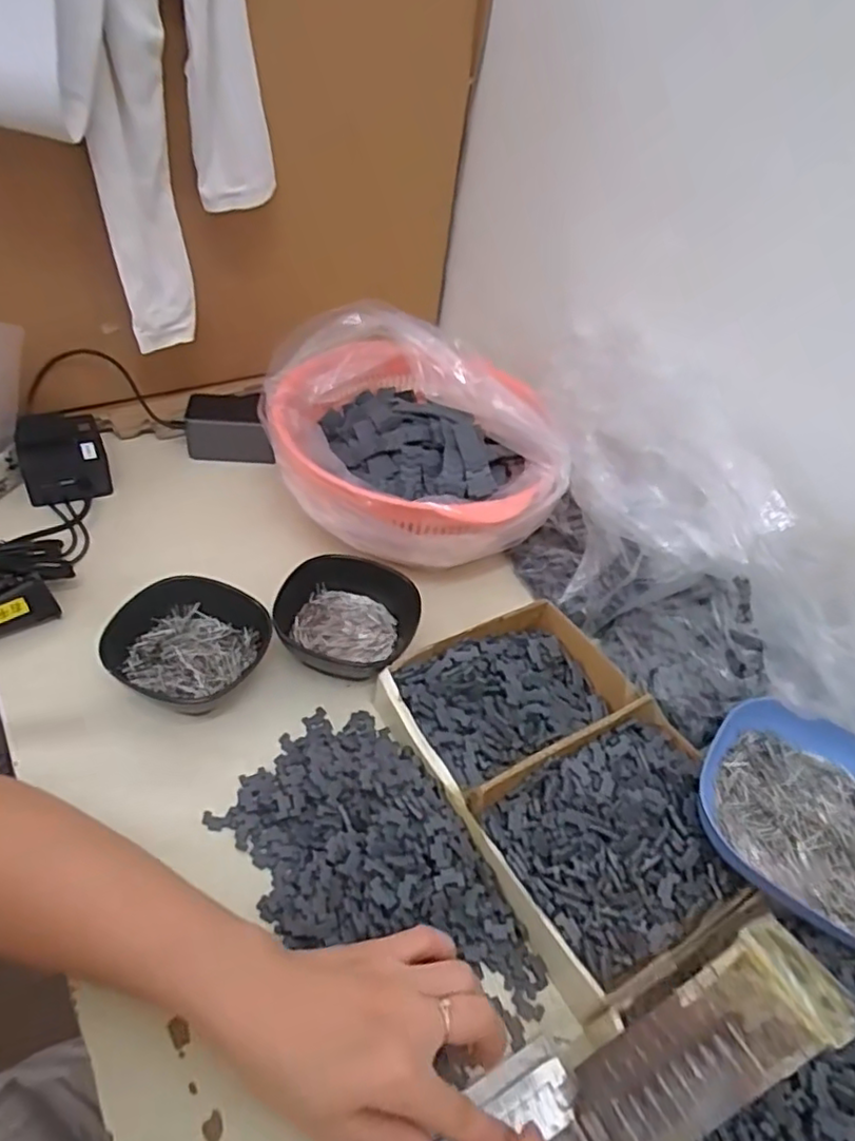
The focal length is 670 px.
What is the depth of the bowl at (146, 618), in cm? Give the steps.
Opposite edges: (124, 603), (250, 675)
Actual span ~ 10.8 cm
Span in the image = sqrt((250 - 124)**2 + (675 - 603)**2) = 145 px
Distance = focal length * actual span / span in the image = 670 * 10.8 / 145 = 49.9 cm
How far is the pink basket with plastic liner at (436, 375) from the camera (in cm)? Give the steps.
Opposite edges: (279, 351), (547, 518)
Actual span ~ 28.7 cm
Span in the image = sqrt((547 - 279)**2 + (518 - 351)**2) = 316 px
Distance = focal length * actual span / span in the image = 670 * 28.7 / 316 = 60.9 cm
